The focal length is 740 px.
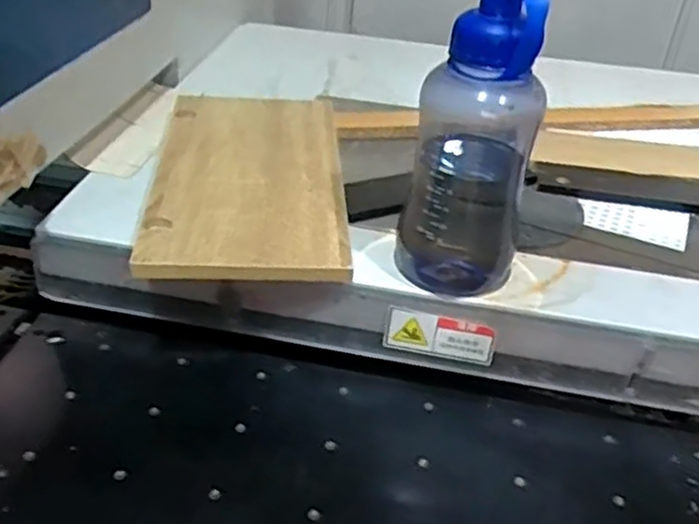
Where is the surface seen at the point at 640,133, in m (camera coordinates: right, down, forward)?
(0.378, -0.168, 0.984)

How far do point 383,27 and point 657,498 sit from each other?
199.8cm

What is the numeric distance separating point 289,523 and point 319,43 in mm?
744

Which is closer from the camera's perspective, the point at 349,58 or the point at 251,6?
the point at 349,58

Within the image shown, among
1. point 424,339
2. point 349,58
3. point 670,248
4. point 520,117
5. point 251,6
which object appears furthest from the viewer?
point 251,6

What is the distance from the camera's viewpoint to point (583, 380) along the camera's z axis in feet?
2.28

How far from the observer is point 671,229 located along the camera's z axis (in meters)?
0.81

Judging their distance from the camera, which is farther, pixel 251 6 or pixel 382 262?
pixel 251 6

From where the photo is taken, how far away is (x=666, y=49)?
7.817ft

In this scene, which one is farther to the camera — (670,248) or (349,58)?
(349,58)

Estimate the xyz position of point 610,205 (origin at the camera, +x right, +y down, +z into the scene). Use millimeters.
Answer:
(293, -63, 849)

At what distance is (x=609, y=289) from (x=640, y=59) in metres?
2.00

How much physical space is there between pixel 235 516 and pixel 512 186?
361 millimetres

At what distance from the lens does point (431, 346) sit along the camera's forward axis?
699mm

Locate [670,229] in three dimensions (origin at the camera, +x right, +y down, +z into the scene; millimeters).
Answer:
(345, -35, 816)

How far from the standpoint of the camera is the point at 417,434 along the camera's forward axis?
0.69 meters

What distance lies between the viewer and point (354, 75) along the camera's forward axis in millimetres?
1115

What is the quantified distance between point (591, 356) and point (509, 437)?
0.345 feet

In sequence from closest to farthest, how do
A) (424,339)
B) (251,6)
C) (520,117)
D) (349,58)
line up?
1. (520,117)
2. (424,339)
3. (349,58)
4. (251,6)

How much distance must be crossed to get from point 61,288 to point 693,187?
0.73 metres

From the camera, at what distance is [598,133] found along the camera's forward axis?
0.99 metres

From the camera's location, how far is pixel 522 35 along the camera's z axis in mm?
545

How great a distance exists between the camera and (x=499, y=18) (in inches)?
22.86
